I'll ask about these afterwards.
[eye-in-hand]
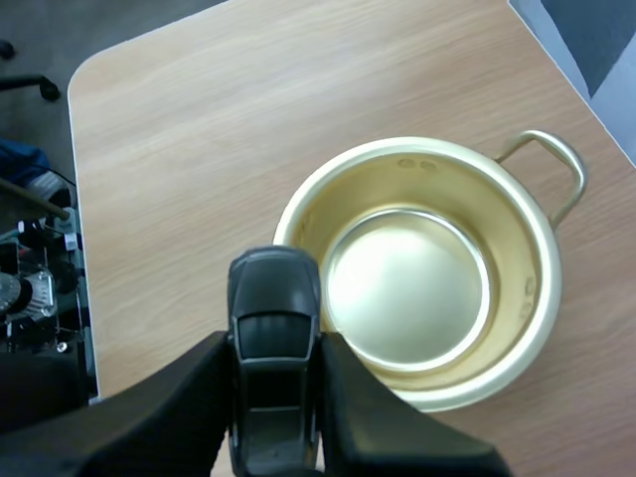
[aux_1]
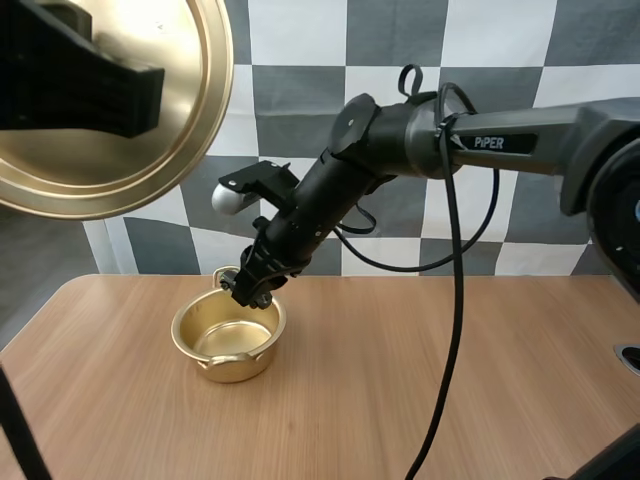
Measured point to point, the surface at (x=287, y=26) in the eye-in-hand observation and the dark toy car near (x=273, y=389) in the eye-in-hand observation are 39.2 centimeters apart.
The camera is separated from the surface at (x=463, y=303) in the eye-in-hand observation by 27.0 centimeters.
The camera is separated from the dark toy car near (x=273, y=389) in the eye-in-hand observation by 10.4 centimeters.
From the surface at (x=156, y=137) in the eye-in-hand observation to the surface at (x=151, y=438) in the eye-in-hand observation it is 36.4 centimeters.
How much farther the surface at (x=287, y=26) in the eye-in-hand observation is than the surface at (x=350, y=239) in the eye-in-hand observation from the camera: 9.1 centimeters.
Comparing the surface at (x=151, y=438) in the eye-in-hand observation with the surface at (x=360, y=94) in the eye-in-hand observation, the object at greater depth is the surface at (x=360, y=94) in the eye-in-hand observation.
